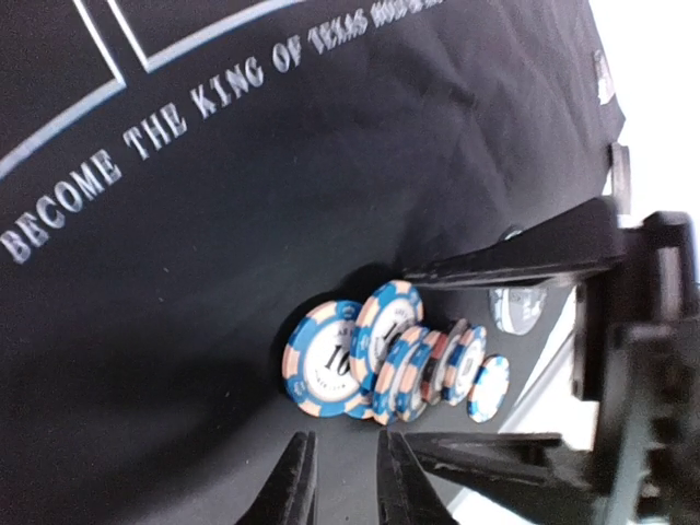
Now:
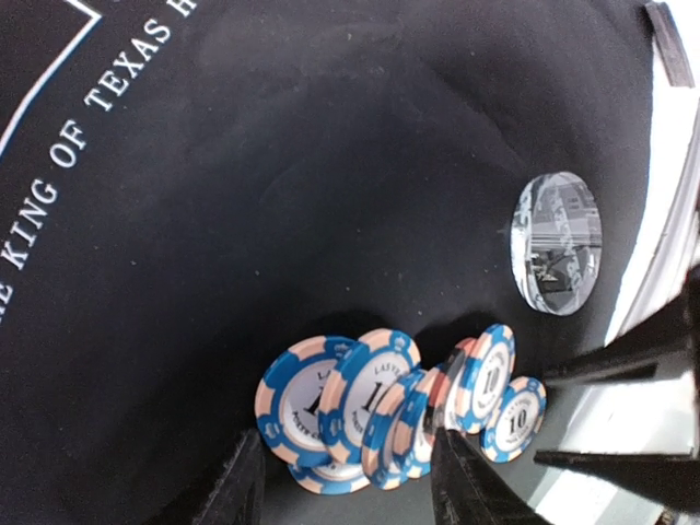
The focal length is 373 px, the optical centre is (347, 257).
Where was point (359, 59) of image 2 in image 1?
[452, 105]
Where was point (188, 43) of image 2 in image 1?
[376, 40]
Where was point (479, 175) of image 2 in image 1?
[490, 211]
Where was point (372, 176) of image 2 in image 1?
[441, 180]
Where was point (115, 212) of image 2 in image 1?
[303, 115]
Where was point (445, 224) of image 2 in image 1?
[467, 232]
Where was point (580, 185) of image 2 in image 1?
hidden
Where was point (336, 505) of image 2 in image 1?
[346, 428]
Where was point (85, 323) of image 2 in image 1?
[246, 180]
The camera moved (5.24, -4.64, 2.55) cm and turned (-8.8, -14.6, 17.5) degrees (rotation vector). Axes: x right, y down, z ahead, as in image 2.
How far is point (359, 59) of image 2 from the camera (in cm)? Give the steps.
In image 1: (452, 105)
Lens distortion: too large to triangulate
Estimated depth ~ 10.0 cm
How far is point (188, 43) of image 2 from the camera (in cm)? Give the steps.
In image 1: (376, 40)
Lens distortion: too large to triangulate
Estimated depth ~ 7.9 cm
